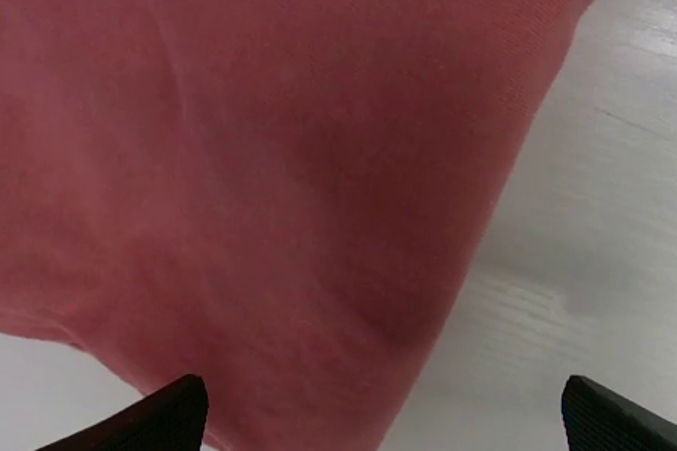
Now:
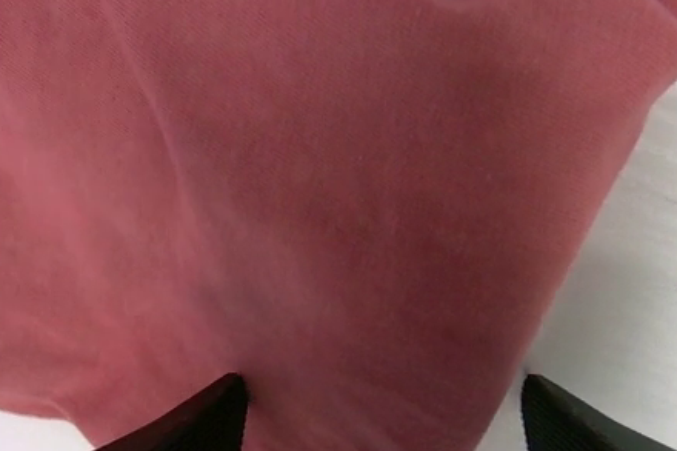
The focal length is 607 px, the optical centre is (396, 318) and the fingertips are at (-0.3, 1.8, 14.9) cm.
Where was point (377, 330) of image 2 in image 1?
[352, 216]
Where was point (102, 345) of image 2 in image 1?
[103, 263]
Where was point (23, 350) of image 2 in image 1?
[31, 269]
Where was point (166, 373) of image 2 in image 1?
[161, 285]
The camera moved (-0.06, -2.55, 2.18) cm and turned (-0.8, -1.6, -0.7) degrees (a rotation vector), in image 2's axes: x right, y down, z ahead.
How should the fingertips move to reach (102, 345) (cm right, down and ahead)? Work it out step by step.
Same point in image 1: (103, 263)
Lens distortion: small
With the camera's turn undone = (103, 263) rotated by (0.8, 1.6, 0.7) degrees = (124, 252)
Disparity in y = 252 - 345 = -93 px
Pixels from centre = 252 - 318 = -66 px
Depth = (focal length * move down - pixels from centre * move ahead) / disparity = (607 * (-2.55) - (-66) * 2.18) / (-93) = (-1547.85 - (-143.88)) / (-93) = -1403.97 / (-93) = 15.1 cm
Right of the camera = (x - centre x) * depth / focal length = (102 - 396) * 15.1 / 607 = -7.3 cm
Down from the camera = (y - centre y) * depth / focal length = (345 - 318) * 15.1 / 607 = 0.7 cm
From the fingertips = (right, down, depth) - fingertips = (-7.3, 0.7, 15.1) - (-0.3, 1.8, 14.9) = (-7.0, -1.1, 0.2) cm
Would the fingertips close on that exact spot? no
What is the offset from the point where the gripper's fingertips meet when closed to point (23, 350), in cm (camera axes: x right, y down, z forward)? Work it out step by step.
Same point in image 1: (31, 269)
Lens distortion: small
With the camera's turn undone = (31, 269) rotated by (0.8, 1.6, 0.7) degrees = (54, 257)
Disparity in y = 257 - 350 = -93 px
Pixels from centre = 257 - 318 = -61 px
Depth = (focal length * move down - pixels from centre * move ahead) / disparity = (607 * (-2.55) - (-61) * 2.18) / (-93) = (-1547.85 - (-132.98)) / (-93) = -1414.87 / (-93) = 15.2 cm
Right of the camera = (x - centre x) * depth / focal length = (23 - 396) * 15.2 / 607 = -9.3 cm
Down from the camera = (y - centre y) * depth / focal length = (350 - 318) * 15.2 / 607 = 0.8 cm
From the fingertips = (right, down, depth) - fingertips = (-9.3, 0.8, 15.2) - (-0.3, 1.8, 14.9) = (-9.0, -1.0, 0.3) cm
Would the fingertips close on that exact spot? no
